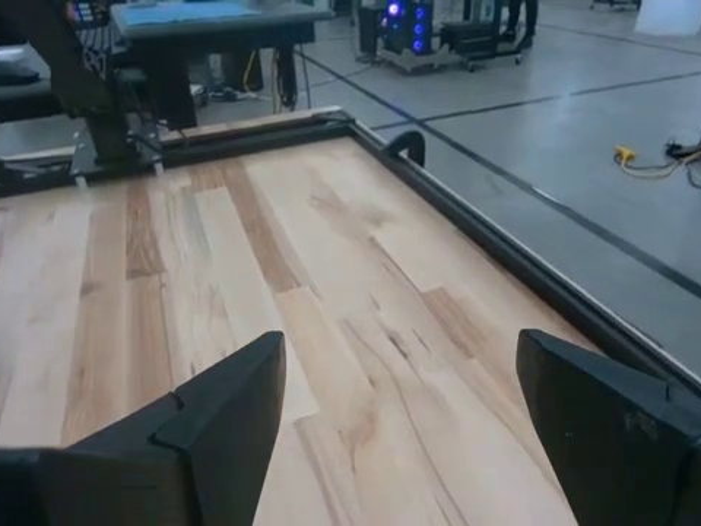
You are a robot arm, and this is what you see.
1. Pixel (608,95) — depth?
Approx. 144 inches
2. Depth estimate for pixel (346,396), please.
Approx. 14 inches
3. Checking: how far is pixel (376,181) from my camera right now?
Approx. 26 inches
